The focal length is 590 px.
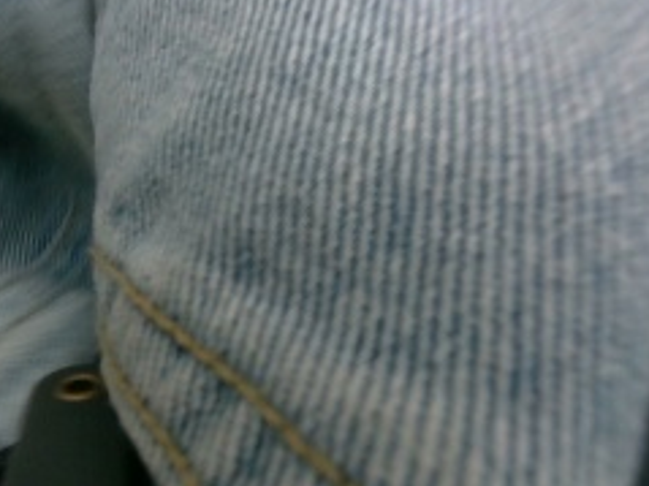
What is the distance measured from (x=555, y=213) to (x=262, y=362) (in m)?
0.032

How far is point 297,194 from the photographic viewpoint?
0.062m

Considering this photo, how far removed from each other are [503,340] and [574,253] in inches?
0.41

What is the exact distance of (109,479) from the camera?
6.5 centimetres

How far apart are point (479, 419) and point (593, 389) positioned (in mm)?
11

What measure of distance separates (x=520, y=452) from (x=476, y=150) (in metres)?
0.028

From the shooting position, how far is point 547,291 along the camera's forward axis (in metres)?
0.057

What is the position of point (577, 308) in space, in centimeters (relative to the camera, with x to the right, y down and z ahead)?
(2.3, 0.6, 5.7)

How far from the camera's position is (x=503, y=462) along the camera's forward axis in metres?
0.054

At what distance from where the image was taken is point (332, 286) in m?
0.060

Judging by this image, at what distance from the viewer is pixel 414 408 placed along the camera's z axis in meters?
0.056

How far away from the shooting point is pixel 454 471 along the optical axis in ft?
0.176

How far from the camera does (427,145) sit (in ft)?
0.193

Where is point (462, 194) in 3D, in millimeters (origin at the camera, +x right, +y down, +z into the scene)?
(13, -5, 58)

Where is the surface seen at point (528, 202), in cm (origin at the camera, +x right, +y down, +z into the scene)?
(1.9, -0.4, 5.8)

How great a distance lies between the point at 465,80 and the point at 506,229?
1.5 centimetres

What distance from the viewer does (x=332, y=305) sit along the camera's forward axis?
0.060 meters
